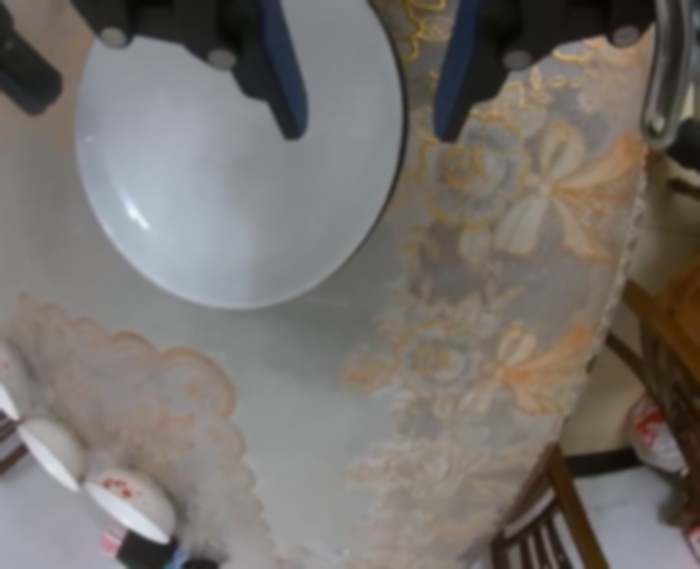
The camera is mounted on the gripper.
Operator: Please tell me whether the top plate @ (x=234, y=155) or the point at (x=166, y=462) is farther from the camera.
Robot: point at (x=166, y=462)
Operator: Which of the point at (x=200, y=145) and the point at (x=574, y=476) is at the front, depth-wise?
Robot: point at (x=200, y=145)
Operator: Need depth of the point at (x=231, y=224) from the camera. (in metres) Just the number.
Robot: 0.185
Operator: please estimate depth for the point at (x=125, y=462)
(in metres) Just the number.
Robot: 0.393
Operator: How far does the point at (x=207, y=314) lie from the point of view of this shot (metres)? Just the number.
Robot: 0.245
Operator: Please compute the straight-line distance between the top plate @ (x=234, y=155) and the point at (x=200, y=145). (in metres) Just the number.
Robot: 0.022
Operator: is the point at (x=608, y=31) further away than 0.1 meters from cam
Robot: nope
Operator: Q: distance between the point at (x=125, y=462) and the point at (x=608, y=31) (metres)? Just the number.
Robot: 0.577
